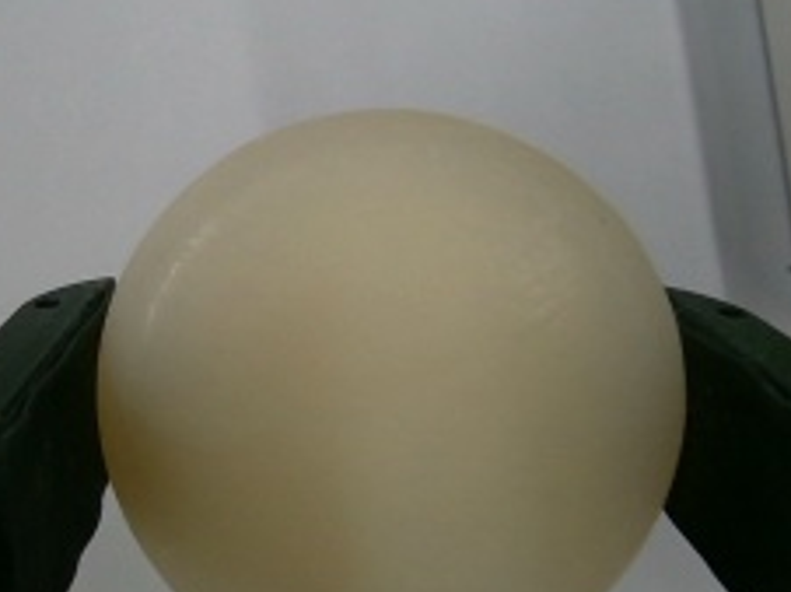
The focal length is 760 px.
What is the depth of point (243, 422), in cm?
7.6
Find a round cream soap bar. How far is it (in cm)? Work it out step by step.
Pixel: (390, 355)
Endpoints: (99, 397), (680, 397)
Apparent size = 680 − 99 = 581 px
True size ≈ 6.1 cm
Distance from the camera = focal length × true size ÷ apparent size = 760 × 6.1 ÷ 581 = 8.0 cm
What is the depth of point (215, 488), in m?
0.078
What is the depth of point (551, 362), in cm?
7.3
